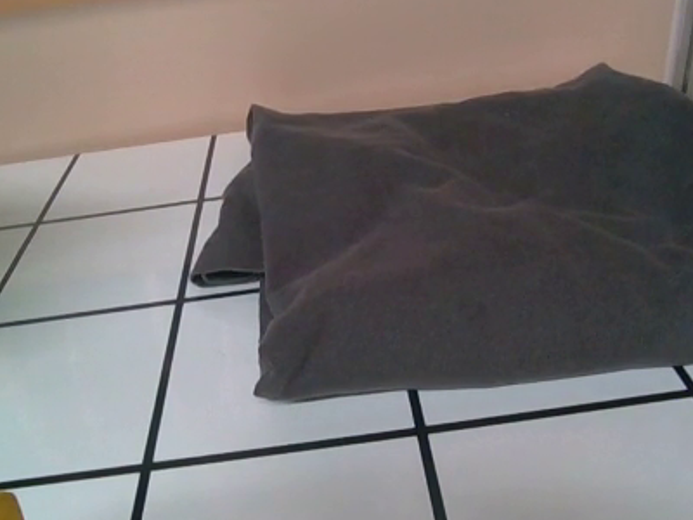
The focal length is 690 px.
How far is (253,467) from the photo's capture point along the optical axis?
0.784 feet

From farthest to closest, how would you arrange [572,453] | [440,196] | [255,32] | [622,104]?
[255,32]
[622,104]
[440,196]
[572,453]

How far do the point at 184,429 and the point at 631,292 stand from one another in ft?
0.58

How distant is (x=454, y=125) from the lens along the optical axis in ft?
1.26

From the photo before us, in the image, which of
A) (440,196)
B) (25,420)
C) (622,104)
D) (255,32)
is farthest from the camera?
(255,32)

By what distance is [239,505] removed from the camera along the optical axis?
8.90 inches

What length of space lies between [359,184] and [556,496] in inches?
6.81

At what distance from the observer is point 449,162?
0.35 m

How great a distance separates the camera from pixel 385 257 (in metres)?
0.28

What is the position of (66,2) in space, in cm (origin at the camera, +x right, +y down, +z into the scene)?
(-18.1, -16.7, 44.2)

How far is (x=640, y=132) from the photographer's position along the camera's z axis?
1.114ft

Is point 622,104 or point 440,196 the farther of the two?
point 622,104

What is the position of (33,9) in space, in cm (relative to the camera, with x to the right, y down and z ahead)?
(-20.3, -16.3, 44.3)

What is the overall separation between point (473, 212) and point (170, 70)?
26.6cm

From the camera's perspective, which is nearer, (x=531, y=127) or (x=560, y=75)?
(x=531, y=127)

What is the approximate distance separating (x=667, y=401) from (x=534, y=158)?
0.474 ft

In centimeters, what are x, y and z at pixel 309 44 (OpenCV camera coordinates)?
(-2.6, -14.8, 47.0)

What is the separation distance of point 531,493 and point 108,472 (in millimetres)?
147

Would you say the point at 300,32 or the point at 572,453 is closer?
the point at 572,453

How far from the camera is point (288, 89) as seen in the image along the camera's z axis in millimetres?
485

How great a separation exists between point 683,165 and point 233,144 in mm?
285

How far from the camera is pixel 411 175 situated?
337mm

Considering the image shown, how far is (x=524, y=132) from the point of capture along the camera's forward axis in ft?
1.21
